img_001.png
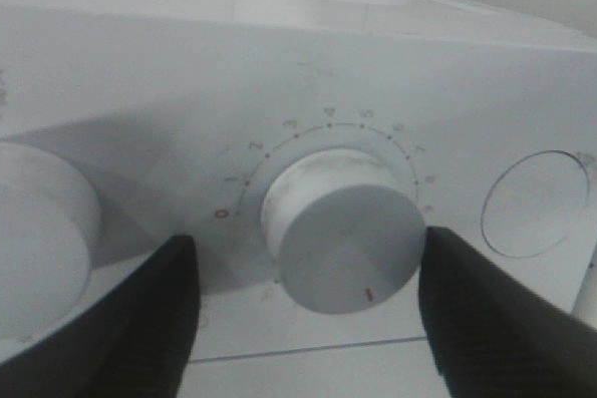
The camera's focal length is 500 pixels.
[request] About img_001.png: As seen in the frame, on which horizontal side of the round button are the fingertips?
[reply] Left
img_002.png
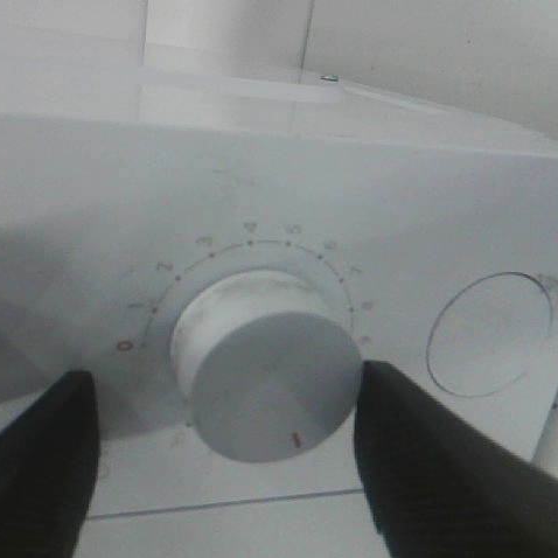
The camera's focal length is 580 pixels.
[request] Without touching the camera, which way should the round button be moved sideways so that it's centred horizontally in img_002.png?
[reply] Left
